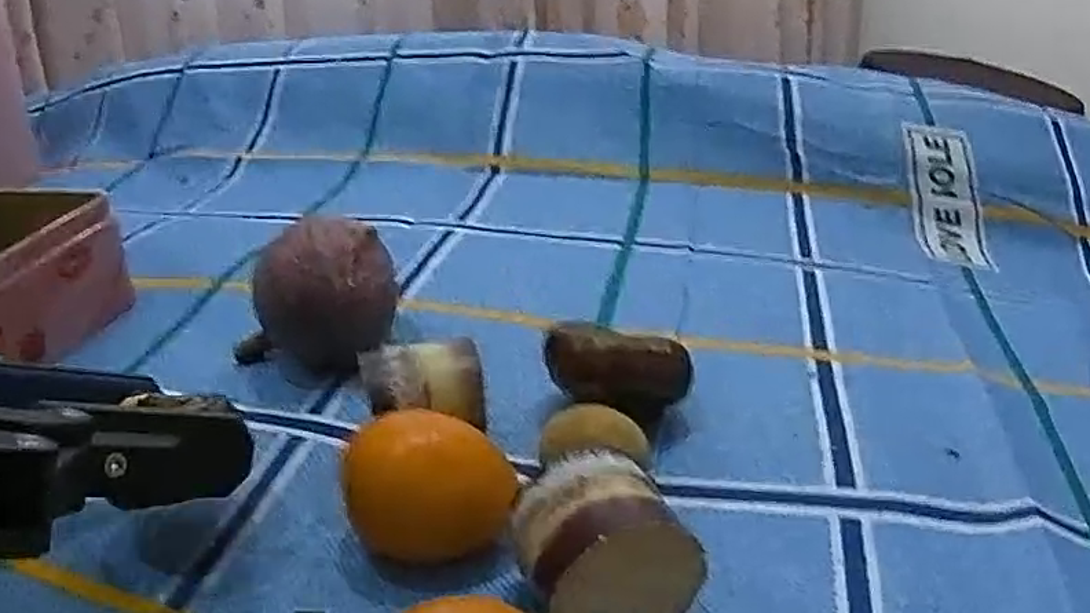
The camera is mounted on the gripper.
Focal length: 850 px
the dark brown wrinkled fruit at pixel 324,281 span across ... 4.5 centimeters
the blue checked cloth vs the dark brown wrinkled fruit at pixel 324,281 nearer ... The blue checked cloth
